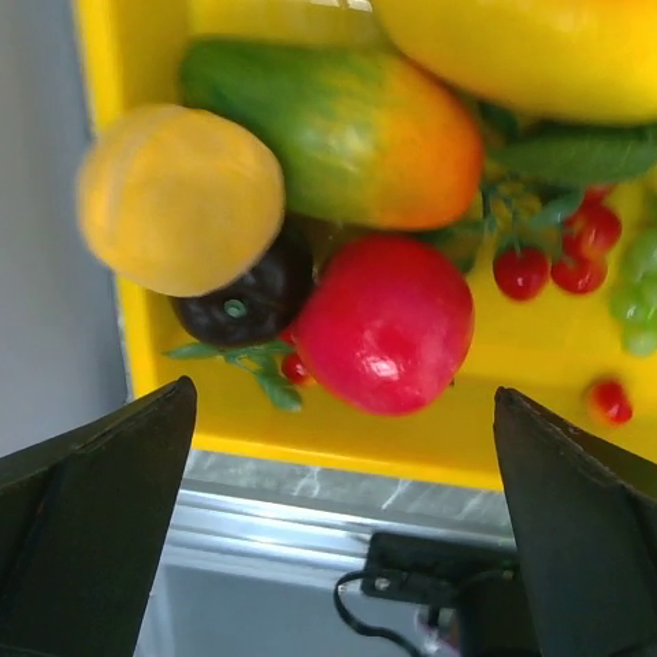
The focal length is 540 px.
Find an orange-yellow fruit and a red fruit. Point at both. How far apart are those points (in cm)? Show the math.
Orange-yellow fruit: at (179, 200), depth ≈ 16.2 cm
Red fruit: at (383, 325), depth ≈ 20.6 cm
Gap in the image plane ≈ 7.4 cm
Depth gap = 20.6 − 16.2 = 4.4 cm
Straight-line distance = √(gap in the image plane² + depth gap²) = √(7.4² + 4.4²) = 8.6 cm
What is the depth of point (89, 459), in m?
0.094
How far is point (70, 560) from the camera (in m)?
0.088
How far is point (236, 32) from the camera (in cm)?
21.5
